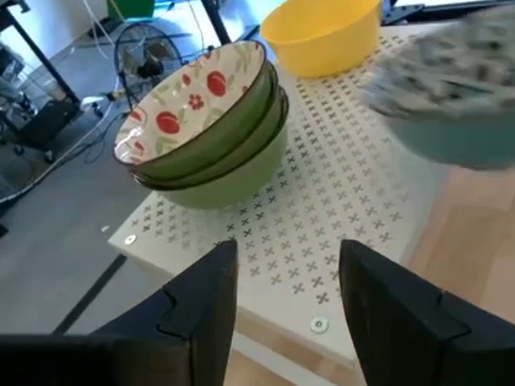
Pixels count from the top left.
In the gripper's forward direction, the gap from the tips to the yellow bowl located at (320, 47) measures 10.7 inches.
The alignment correction needed for the yellow bowl in the end effector's frame is 1.8 inches right and 2.2 inches up.
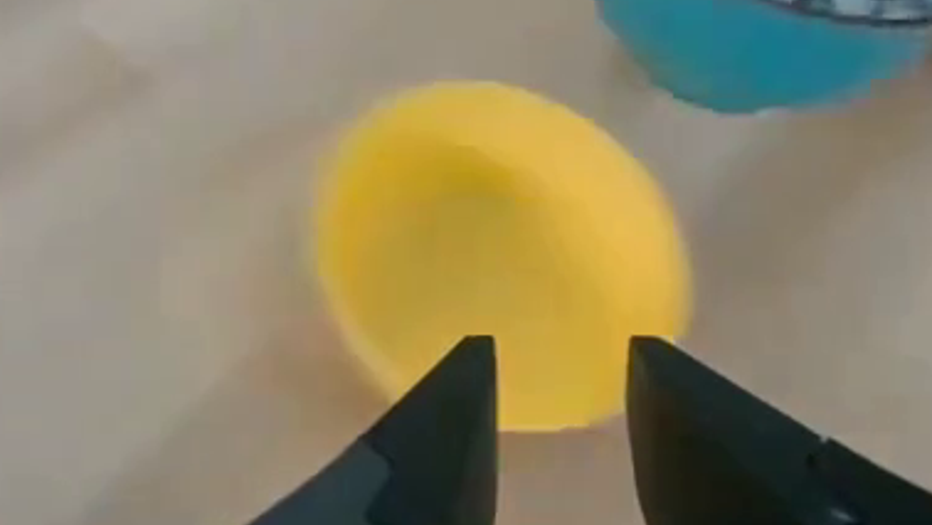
In the gripper's forward direction, the gap from the tips to the yellow bowl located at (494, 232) measures 8.1 inches.
